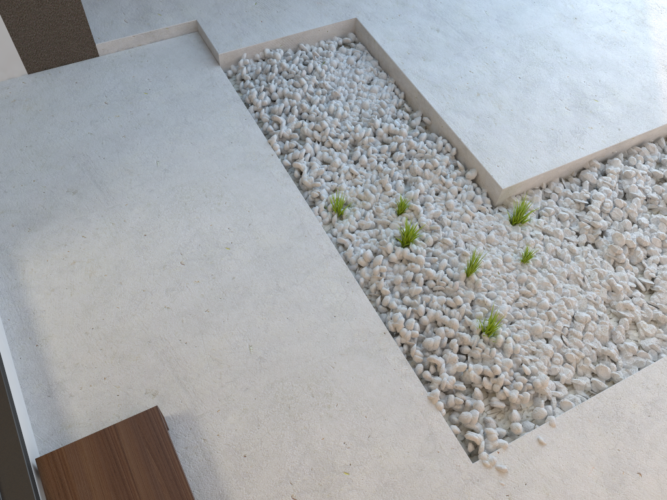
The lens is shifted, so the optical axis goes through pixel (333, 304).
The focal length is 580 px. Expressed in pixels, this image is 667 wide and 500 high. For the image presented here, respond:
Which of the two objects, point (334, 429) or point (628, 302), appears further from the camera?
point (628, 302)

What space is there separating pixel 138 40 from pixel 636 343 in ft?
8.07

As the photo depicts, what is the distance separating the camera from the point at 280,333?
6.38 feet

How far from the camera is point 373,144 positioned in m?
2.48

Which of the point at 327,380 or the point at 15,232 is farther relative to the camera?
the point at 15,232

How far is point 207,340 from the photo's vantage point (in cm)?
191

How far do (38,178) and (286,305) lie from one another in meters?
1.12

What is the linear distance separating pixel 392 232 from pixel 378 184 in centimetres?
24

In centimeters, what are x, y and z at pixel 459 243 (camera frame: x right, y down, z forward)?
(48, -23, 220)

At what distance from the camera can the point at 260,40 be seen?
8.63ft

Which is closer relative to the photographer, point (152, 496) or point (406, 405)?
point (152, 496)

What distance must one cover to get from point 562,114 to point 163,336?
1.91 m

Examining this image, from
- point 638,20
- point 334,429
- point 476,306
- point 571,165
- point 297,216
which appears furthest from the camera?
point 638,20

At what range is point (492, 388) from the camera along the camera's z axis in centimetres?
191

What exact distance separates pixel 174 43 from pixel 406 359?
187cm

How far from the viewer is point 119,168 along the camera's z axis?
227cm

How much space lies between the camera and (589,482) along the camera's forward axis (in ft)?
5.75

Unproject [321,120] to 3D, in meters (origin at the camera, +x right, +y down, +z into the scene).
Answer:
(-0.05, -0.80, 2.48)

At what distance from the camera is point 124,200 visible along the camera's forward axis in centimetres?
219

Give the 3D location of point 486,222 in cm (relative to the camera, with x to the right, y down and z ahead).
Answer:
(60, -32, 226)

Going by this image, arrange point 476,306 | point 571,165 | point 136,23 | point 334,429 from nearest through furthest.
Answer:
1. point 334,429
2. point 476,306
3. point 571,165
4. point 136,23

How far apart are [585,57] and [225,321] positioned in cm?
212

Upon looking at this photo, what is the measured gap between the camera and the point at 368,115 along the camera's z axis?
2538 millimetres
